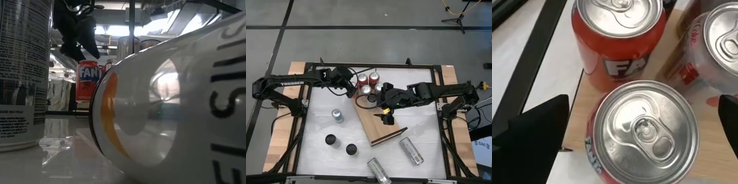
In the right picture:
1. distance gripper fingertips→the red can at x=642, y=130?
About 1.4 centimeters
